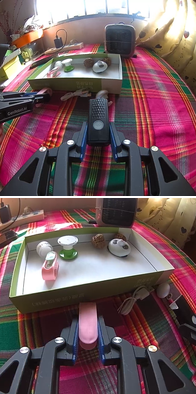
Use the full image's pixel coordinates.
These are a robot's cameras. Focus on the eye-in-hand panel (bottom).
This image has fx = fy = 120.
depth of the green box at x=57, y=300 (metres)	0.12
